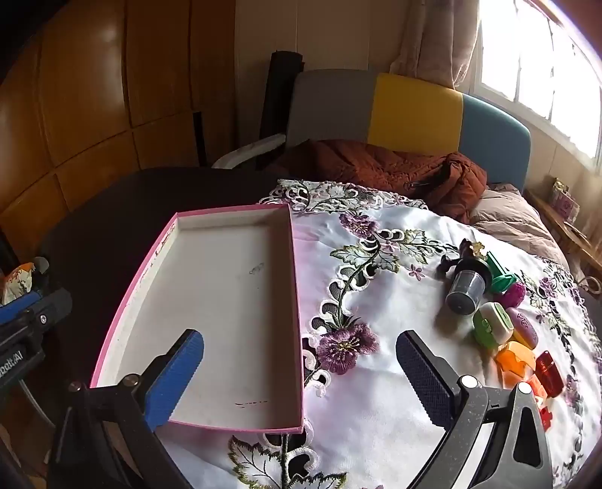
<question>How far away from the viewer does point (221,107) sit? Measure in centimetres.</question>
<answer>109.4 centimetres</answer>
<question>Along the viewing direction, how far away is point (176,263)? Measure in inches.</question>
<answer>11.2 inches</answer>
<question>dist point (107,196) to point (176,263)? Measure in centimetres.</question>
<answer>53.0 centimetres</answer>
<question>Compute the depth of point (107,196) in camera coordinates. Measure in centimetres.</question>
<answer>51.3 centimetres</answer>
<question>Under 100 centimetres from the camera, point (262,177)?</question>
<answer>yes</answer>
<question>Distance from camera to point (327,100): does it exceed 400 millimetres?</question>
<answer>yes</answer>
